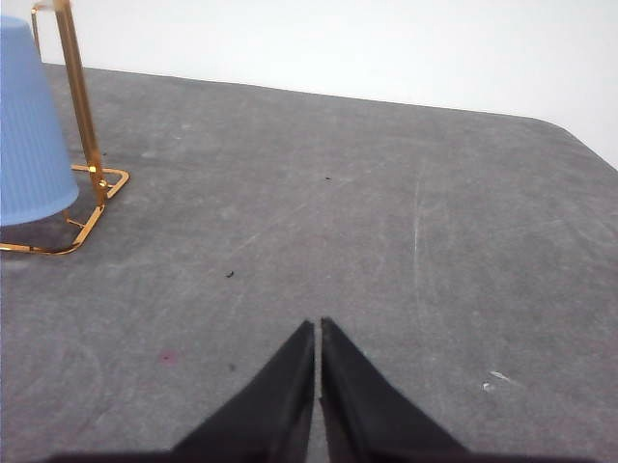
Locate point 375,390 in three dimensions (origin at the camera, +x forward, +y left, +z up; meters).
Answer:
(0.084, -0.011, -0.031)

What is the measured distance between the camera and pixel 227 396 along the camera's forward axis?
0.230 metres

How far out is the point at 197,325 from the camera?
0.880ft

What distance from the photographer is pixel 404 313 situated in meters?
0.297

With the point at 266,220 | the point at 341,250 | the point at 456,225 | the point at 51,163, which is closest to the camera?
the point at 51,163

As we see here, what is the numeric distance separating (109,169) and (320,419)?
31.0cm

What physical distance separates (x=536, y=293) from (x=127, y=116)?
1.562 feet

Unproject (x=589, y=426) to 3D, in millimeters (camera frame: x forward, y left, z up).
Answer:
(240, -150, -108)

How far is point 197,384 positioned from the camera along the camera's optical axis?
234mm

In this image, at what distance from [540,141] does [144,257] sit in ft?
1.826

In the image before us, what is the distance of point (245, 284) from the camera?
0.305 m

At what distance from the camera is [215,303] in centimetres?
28.6

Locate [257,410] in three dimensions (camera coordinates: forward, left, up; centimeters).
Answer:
(7.7, 1.0, -3.1)

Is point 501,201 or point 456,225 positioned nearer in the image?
point 456,225

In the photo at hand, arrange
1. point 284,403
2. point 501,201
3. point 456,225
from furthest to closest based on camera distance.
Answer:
point 501,201 > point 456,225 > point 284,403

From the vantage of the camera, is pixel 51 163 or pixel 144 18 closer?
pixel 51 163

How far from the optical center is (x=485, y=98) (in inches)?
26.95

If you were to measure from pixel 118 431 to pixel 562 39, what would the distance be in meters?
0.721

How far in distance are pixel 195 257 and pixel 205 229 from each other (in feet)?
0.122

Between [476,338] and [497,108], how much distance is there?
517 millimetres

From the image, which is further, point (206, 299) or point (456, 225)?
point (456, 225)

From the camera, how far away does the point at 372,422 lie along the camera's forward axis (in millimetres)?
73

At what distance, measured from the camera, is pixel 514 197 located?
46.5 centimetres
